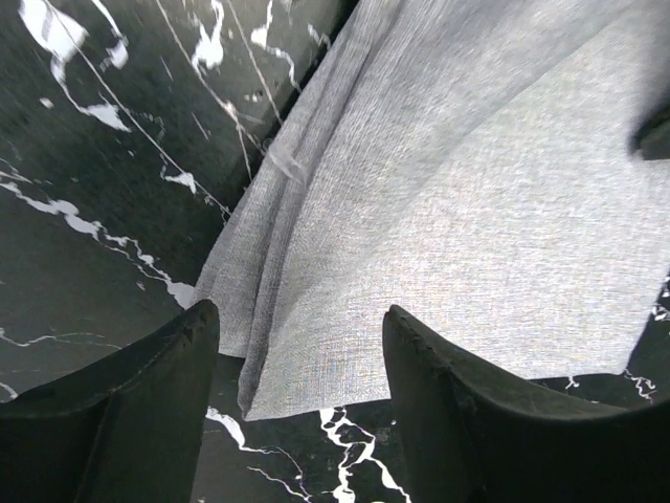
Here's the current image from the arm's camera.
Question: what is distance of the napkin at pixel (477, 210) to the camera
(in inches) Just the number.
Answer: 8.1

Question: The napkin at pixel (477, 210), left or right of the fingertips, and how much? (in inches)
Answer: right by 3.2

